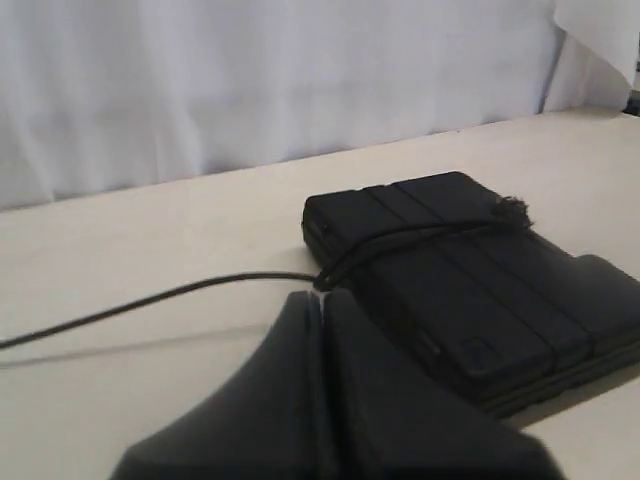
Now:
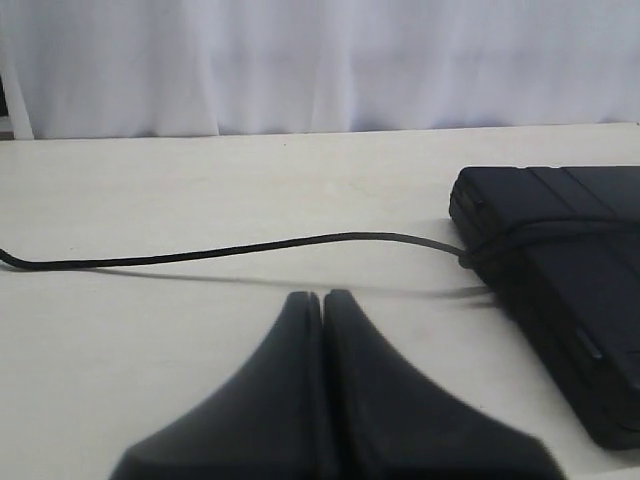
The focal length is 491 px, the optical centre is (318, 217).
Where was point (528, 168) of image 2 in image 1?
[365, 189]
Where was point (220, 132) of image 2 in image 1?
[56, 197]
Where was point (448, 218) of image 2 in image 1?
[303, 245]
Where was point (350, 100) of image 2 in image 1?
[194, 145]
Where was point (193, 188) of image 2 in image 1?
[29, 266]
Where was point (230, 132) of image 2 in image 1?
[68, 195]
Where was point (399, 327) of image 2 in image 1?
hidden
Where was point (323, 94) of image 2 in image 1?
[164, 143]
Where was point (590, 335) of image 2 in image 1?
[430, 333]
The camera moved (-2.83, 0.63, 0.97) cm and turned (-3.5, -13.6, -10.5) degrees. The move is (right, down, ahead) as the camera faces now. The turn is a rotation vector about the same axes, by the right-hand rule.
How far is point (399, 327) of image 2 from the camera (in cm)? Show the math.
Match in image 1: hidden, so can't triangulate
Depth ~ 39.2 cm
